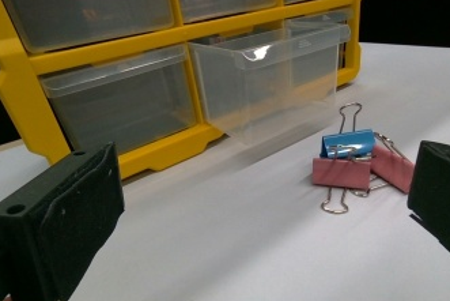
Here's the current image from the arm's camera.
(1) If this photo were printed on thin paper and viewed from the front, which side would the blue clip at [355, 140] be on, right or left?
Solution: Right
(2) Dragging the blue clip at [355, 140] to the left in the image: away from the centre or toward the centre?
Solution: Toward the centre
